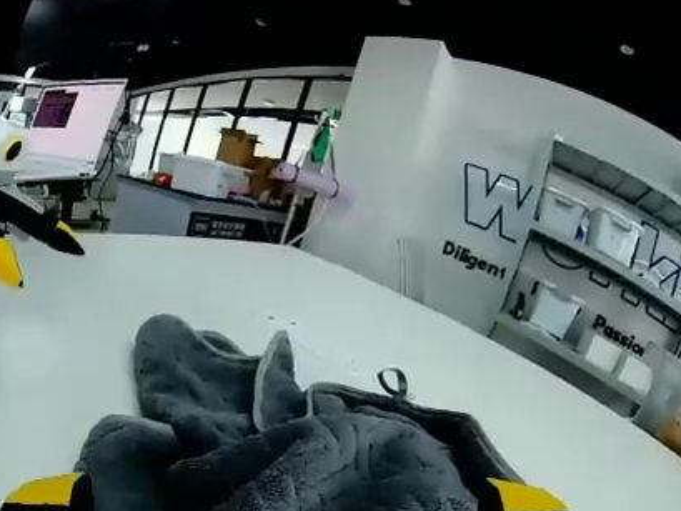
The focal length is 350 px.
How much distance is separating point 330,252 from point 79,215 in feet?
10.49

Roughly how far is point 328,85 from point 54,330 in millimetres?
4539

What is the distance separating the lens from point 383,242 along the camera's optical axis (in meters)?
2.98

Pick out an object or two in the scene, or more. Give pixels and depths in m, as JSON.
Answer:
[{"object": "lettered wall", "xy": [485, 245], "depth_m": 2.570}]

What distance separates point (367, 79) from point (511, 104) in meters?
1.40

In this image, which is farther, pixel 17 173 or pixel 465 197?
pixel 465 197

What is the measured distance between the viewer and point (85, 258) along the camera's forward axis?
1.640 feet

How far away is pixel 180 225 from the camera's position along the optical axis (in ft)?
7.28

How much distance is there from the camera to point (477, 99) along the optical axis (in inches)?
105.65

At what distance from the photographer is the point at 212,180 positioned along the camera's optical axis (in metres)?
2.29

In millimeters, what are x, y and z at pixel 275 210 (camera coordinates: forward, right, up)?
(2951, -544, 391)

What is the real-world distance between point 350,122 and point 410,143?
0.65m

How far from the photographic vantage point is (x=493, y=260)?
251.9 centimetres

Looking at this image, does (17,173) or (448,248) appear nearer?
(17,173)

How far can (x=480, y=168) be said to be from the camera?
103.96 inches

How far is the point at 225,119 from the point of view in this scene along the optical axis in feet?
16.52

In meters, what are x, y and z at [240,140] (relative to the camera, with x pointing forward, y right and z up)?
(3.036, -0.878, 1.089)

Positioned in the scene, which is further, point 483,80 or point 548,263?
point 483,80
